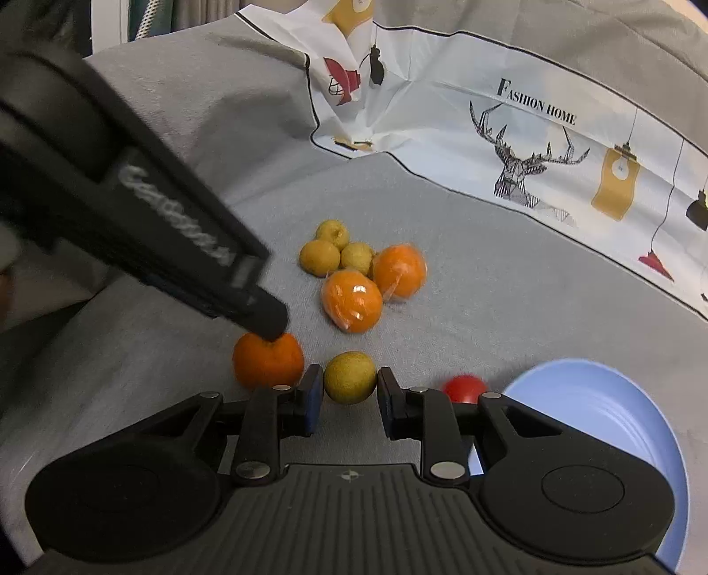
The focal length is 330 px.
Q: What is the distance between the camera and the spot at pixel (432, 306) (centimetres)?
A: 24.0 cm
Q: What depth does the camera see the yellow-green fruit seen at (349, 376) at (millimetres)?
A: 138 mm
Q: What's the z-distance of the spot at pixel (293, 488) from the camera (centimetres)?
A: 5.2 cm
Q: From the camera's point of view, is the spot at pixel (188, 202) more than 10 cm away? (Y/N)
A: N
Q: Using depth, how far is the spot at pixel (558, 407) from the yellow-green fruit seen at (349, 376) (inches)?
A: 5.8 in
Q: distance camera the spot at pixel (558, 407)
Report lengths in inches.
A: 7.0 in
